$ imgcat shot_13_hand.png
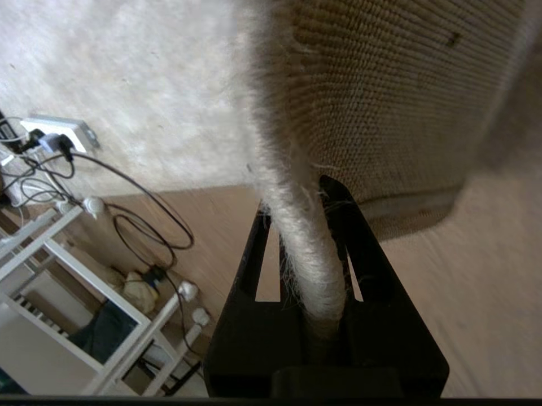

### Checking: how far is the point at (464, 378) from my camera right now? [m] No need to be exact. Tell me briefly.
It's roughly 0.64 m from the lens.

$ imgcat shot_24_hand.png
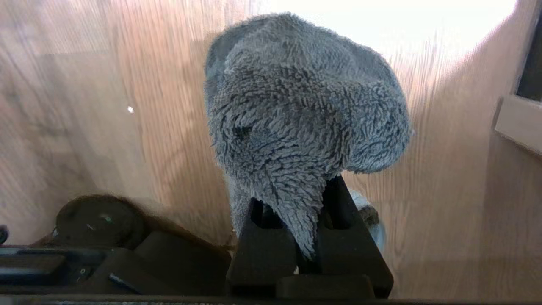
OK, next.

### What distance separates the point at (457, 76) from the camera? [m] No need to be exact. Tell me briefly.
About 0.43 m.

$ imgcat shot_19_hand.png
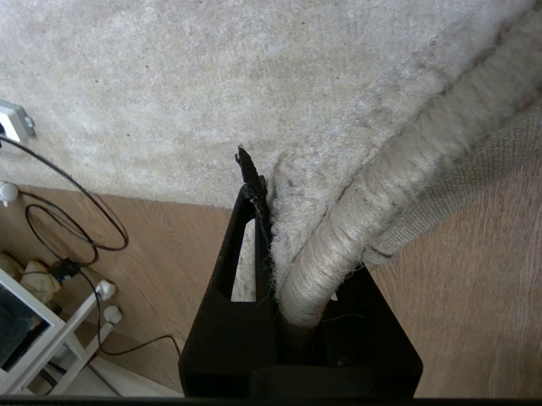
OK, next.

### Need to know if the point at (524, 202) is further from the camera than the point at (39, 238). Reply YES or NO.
NO

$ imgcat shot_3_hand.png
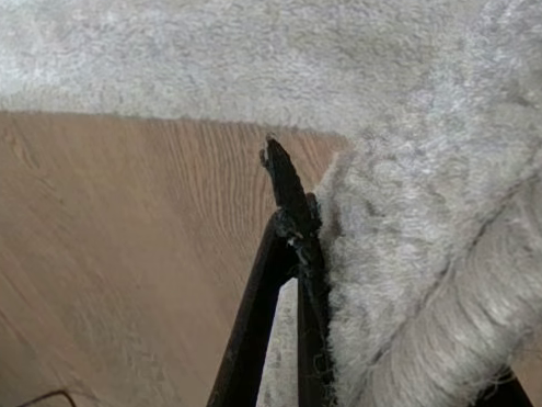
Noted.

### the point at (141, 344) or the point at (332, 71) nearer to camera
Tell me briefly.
Pretty sure it's the point at (332, 71).

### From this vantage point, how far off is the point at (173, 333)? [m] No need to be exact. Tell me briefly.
Close to 0.81 m.

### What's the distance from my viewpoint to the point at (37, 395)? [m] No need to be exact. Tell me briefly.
It's 1.13 m away.

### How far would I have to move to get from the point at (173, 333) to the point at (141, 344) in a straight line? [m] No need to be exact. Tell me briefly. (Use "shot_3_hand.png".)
Around 0.08 m, point to point.

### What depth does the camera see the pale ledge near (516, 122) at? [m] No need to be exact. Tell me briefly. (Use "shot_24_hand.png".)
Close to 0.41 m.

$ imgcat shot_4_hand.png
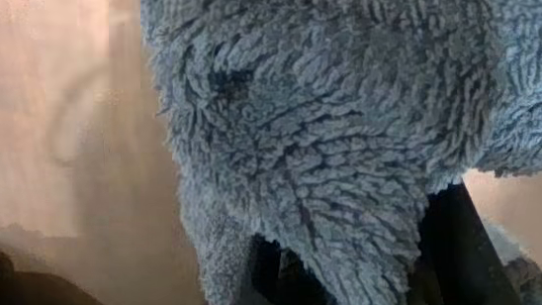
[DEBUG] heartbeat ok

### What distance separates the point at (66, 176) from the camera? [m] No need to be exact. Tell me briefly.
Its depth is about 0.51 m.

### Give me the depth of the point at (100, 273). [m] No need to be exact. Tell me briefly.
I'd say 0.55 m.

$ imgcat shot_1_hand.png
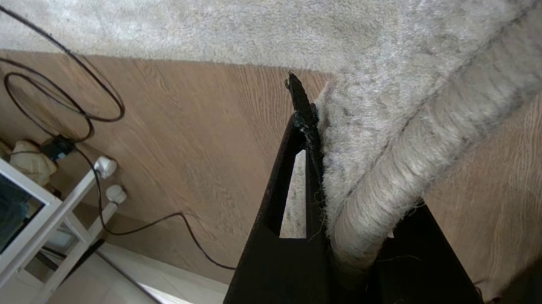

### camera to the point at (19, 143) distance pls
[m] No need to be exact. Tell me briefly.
Depth: 1.19 m.

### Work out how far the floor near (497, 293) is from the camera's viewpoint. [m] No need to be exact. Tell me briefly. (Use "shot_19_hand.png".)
I'd say 0.47 m.

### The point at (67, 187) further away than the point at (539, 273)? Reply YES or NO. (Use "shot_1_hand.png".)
YES

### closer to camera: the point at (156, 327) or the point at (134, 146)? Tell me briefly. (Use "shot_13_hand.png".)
Should be the point at (134, 146).

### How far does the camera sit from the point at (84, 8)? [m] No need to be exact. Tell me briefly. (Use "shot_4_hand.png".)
Depth: 0.45 m.

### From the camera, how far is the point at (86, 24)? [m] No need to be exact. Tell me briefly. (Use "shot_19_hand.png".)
Approximately 0.43 m.

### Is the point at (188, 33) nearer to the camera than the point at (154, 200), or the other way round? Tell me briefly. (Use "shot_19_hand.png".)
The point at (188, 33) is nearer.

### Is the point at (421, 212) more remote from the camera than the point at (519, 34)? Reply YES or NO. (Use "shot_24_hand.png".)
YES

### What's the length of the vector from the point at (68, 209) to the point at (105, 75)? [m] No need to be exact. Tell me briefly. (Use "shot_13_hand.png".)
Looks like 0.69 m.

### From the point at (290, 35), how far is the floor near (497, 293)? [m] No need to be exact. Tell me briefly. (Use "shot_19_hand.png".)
I get 0.39 m.

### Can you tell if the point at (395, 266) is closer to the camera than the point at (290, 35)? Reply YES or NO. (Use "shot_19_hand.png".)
NO

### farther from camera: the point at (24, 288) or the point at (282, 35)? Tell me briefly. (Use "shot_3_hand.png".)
The point at (24, 288), it's more distant.

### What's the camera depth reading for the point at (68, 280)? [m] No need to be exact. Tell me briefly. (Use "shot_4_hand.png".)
Depth: 0.55 m.

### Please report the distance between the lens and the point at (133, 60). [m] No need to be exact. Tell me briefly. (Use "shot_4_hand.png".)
Roughly 0.46 m.

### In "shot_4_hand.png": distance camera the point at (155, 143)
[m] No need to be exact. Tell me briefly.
Approximately 0.49 m.

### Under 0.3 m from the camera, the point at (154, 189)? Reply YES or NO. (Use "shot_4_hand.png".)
NO

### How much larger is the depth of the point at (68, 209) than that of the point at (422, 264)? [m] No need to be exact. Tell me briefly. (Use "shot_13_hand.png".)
by 0.62 m

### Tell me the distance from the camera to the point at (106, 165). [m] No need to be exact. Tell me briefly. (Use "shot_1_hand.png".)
The camera is 1.01 m from the point at (106, 165).

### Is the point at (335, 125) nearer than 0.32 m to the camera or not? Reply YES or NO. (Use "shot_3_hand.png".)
NO

